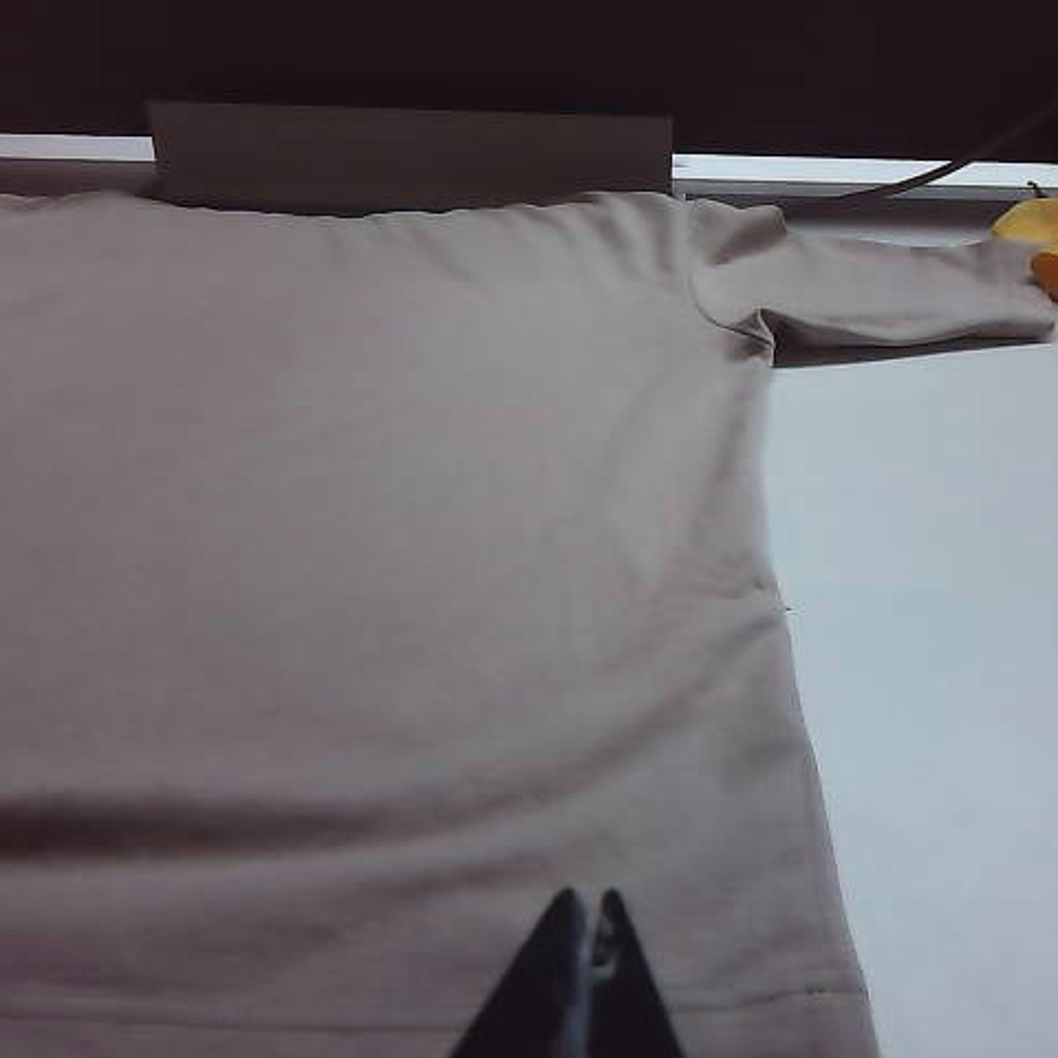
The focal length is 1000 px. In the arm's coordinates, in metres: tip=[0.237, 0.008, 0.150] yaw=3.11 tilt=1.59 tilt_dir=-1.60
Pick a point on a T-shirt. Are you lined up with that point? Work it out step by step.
T-shirt: pixel (355, 554)
Going straight down, the gripper lands: below the picture
Error right in the picture ≈ -0.117 m
Error up in the picture ≈ 0.245 m
Picture right, in the arm's axes = (cos(yaw), sin(yaw)) = (cos(3.11), sin(3.11)) = (-1.000, 0.032)
Picture up, in the arm's axes = (-sin(yaw), cos(yaw)) = (-0.032, -1.000)
Move = error right × picture right + error up × picture up = -0.117 × (-1.000, 0.032) + 0.245 × (-0.032, -1.000) = (0.109, -0.249) m
New position = tip + move = (0.237, 0.008) + (0.109, -0.249) = (0.346, -0.241) m
Length of the move = √(0.109² + (-0.249)²) = 0.272 m
Lined up (within 0.02 m)? 0.272 ≥ 0.02, so no
